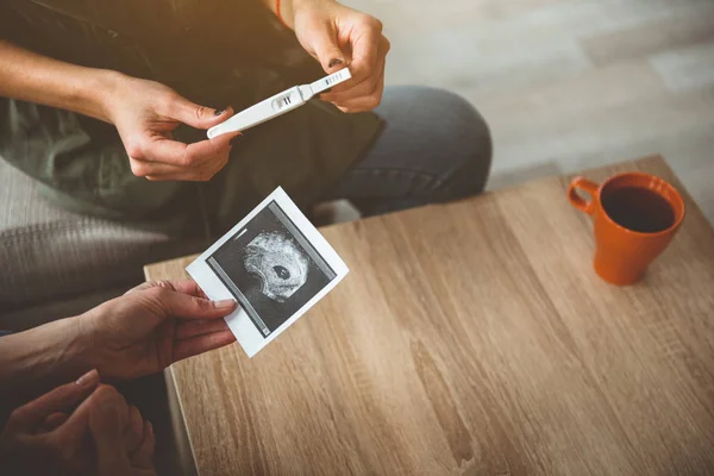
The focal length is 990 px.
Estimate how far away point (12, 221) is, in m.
1.01
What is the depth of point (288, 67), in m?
0.97
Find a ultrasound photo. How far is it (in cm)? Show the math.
Position in the image: (268, 270)
Endpoints: (227, 324), (307, 219)
Size in pixels = √((307 - 227)² + (324 - 219)²) = 132 px
Actual size ≈ 11.5 cm
Depth = focal length × actual size / size in pixels = 990 × 11.5 / 132 = 86.2 cm
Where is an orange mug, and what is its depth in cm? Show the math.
Position in the image: (628, 221)
Endpoints: (625, 285), (632, 173)
Size in pixels = √((632 - 625)² + (285 - 173)²) = 112 px
Actual size ≈ 9.9 cm
Depth = focal length × actual size / size in pixels = 990 × 9.9 / 112 = 87.5 cm
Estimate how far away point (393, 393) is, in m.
0.85
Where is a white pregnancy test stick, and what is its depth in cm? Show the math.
Position in the image: (279, 104)
Endpoints: (208, 136), (349, 73)
Size in pixels = √((349 - 208)² + (136 - 73)²) = 154 px
Actual size ≈ 13.0 cm
Depth = focal length × actual size / size in pixels = 990 × 13.0 / 154 = 83.6 cm
